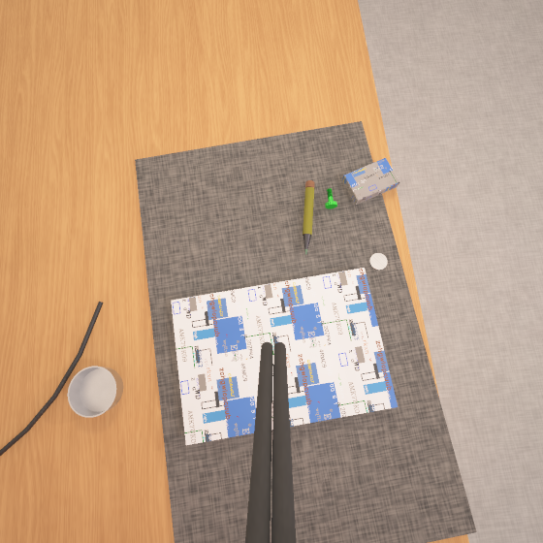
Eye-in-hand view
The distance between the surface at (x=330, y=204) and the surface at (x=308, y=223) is 35 mm.
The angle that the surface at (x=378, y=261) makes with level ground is 0°.
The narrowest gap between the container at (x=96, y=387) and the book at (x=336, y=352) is 65 mm.
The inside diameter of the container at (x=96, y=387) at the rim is 48 mm.
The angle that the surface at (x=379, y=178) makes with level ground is 0°.
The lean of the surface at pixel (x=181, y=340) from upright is 90°.
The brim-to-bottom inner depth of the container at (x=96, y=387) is 17 mm.
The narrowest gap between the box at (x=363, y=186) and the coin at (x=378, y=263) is 65 mm.
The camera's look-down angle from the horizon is 77°.
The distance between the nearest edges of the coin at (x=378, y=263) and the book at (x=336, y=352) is 14 mm.
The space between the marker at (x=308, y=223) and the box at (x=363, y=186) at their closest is 35 mm.
